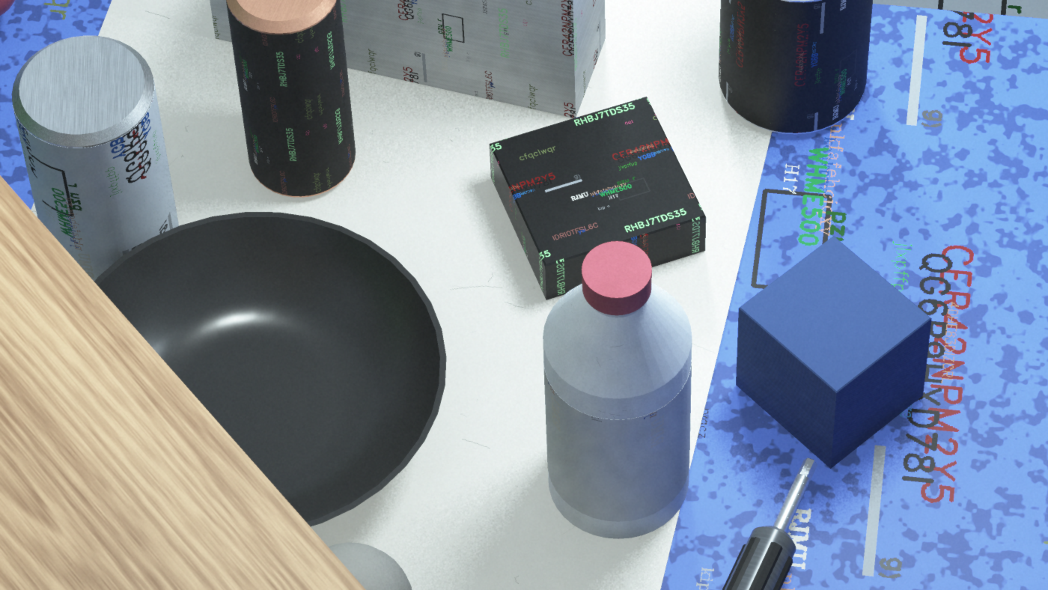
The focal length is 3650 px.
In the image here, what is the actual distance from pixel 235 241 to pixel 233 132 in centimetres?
9.3

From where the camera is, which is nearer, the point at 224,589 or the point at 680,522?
the point at 224,589

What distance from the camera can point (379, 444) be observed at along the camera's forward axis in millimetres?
1696

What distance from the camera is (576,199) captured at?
175.6 cm

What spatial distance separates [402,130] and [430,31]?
0.177 ft

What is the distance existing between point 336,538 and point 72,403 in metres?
0.378

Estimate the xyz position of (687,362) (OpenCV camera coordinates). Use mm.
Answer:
(72, 29, 1598)

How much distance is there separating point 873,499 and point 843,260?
111 millimetres

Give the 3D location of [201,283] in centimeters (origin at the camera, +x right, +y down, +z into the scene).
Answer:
(-15.4, -0.6, 174.8)

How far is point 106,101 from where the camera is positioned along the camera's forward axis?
1.679m

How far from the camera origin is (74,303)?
1345mm

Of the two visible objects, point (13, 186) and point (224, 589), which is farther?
point (13, 186)

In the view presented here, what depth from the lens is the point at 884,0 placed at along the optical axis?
274.3 cm

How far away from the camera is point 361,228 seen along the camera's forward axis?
1.785m

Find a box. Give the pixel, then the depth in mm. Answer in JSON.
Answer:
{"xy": [596, 192], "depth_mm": 1758}

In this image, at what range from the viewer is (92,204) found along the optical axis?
5.591 feet

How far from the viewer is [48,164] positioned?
1.687m

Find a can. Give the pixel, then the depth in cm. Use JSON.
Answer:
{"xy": [94, 148], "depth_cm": 167.1}

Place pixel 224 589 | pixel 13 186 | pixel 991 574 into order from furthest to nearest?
pixel 13 186 > pixel 991 574 > pixel 224 589
